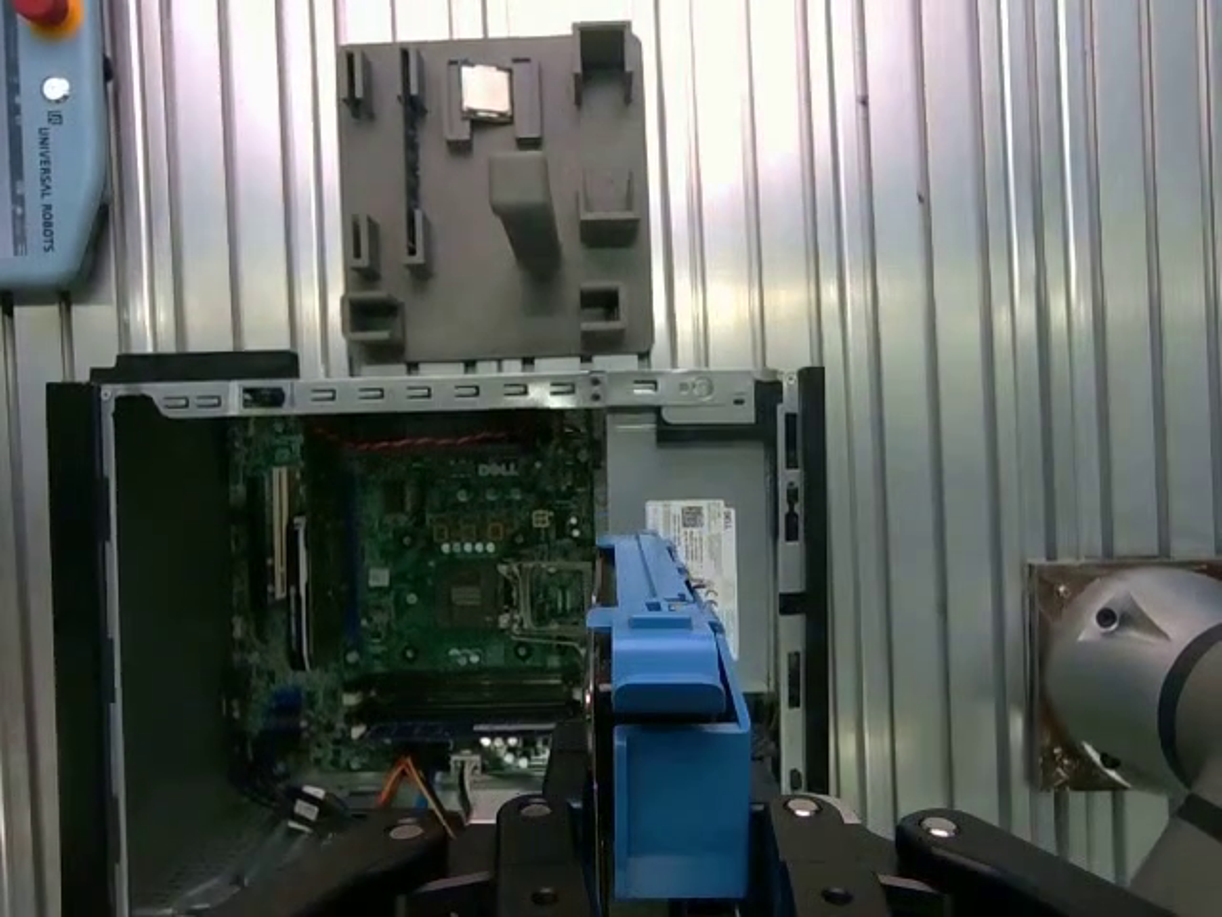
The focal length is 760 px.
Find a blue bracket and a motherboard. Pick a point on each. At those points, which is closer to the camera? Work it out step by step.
Blue bracket: pixel (680, 734), depth ~ 11.7 cm
Motherboard: pixel (413, 553), depth ~ 50.3 cm
Depths: 11.7 < 50.3
Closer to the camera: blue bracket
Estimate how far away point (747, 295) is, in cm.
52.4
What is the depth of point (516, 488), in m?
0.496
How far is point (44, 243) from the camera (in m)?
0.486
